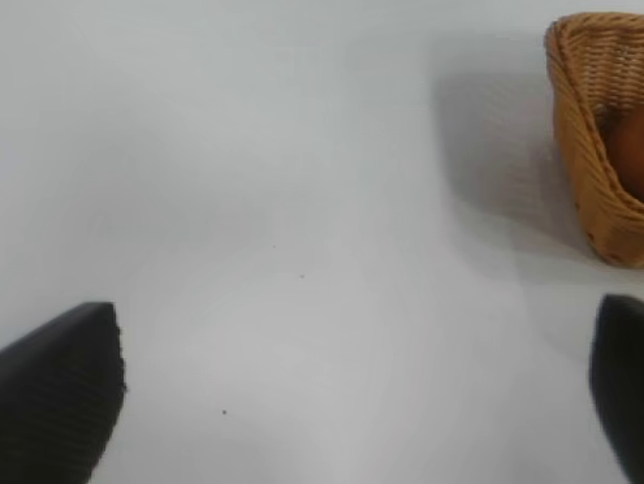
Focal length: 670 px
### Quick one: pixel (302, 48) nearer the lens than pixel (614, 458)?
Nope

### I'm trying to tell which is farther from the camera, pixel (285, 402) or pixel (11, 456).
Pixel (285, 402)

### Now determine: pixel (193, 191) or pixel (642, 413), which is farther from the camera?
Pixel (193, 191)

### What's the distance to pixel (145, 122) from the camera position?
Around 19.7 inches

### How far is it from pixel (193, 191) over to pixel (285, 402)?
Around 6.5 inches

